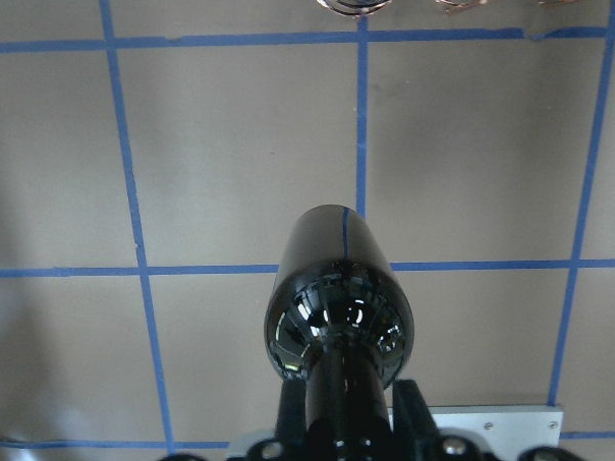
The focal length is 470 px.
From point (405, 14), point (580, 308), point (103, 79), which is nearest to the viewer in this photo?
point (405, 14)

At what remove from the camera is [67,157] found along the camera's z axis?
0.49m

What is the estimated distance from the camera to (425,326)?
54.8cm

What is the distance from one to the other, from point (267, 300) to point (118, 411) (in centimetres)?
25.1

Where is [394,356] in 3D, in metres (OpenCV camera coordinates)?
(0.039, 0.056, 0.209)

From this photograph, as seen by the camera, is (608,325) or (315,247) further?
(608,325)

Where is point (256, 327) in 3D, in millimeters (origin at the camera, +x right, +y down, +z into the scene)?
(-60, 114, 555)

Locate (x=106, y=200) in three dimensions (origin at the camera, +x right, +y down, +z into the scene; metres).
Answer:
(-0.216, -0.032, 0.510)

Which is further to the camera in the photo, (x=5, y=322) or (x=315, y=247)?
(x=5, y=322)

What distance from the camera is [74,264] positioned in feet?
1.76

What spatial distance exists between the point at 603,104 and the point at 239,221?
389mm

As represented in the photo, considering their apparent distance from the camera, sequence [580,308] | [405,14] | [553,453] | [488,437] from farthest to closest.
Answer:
[488,437], [580,308], [405,14], [553,453]

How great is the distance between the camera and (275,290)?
22.9 centimetres

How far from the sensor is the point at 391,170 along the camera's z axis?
0.49 meters

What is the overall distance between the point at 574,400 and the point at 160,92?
0.60 meters

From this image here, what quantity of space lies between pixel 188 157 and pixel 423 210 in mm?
253

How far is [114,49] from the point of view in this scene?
1.505 feet

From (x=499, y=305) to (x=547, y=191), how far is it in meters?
0.14

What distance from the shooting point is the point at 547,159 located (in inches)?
18.92

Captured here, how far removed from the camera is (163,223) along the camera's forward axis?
0.52m

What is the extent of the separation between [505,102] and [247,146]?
0.26 meters

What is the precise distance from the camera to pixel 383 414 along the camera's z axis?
0.503ft
